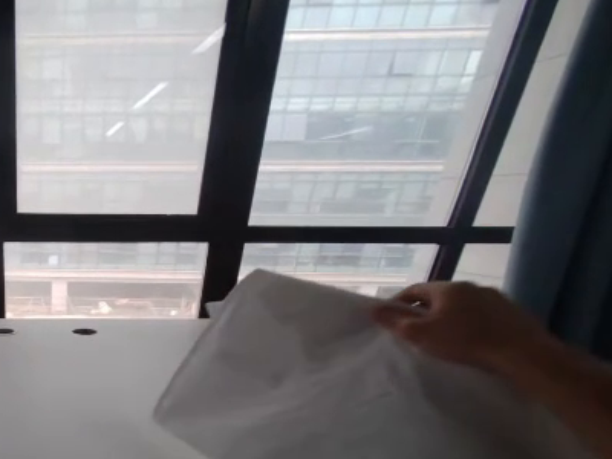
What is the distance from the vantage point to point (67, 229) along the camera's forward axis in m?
1.593

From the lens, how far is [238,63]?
1841 millimetres

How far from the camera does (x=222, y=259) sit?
1882 millimetres

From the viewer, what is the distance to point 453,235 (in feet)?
8.168

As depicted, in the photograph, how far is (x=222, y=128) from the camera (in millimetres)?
1837

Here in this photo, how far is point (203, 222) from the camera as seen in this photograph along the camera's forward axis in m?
1.832

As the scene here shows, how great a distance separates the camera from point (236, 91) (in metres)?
1.845
